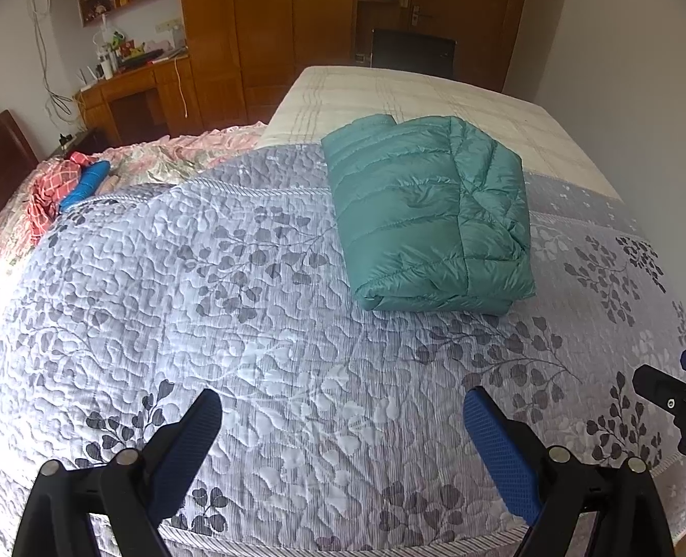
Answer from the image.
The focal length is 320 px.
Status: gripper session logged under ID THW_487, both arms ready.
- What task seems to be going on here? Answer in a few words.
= Folding a green padded garment
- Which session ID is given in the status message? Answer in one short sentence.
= The session ID is THW_487.
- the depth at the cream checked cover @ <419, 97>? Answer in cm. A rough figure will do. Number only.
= 87
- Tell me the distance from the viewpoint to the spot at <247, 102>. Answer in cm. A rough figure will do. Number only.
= 211
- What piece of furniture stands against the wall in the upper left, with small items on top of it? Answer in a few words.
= A wooden desk
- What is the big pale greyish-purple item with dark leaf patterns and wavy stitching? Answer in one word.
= Quilt
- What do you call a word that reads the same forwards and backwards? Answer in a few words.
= A palindrome
